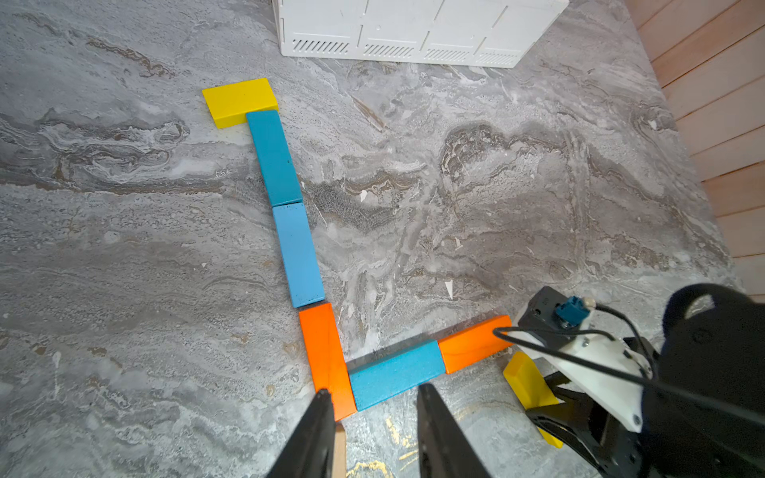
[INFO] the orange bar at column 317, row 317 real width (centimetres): 2.8
